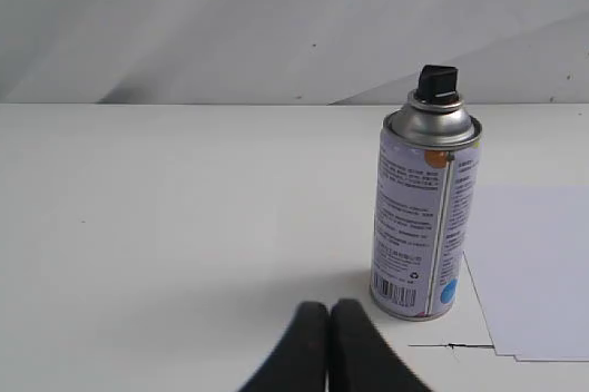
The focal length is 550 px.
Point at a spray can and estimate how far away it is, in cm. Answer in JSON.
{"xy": [424, 214], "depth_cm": 32.1}
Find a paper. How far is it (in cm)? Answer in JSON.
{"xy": [583, 271], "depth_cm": 41.6}
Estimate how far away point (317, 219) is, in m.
0.47
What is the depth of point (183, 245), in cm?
44.1
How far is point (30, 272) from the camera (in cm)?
41.3
